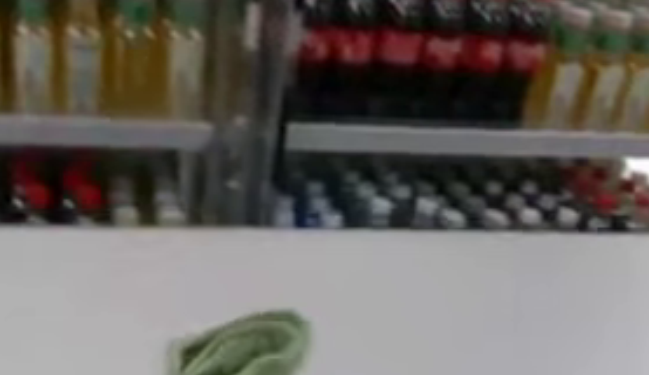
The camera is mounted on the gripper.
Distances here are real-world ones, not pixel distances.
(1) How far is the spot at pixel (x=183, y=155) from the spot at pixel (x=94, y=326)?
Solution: ~38.1 inches
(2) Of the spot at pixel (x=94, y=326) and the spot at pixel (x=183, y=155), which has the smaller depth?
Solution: The spot at pixel (x=94, y=326)
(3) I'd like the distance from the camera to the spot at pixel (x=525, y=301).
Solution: ~23.7 inches
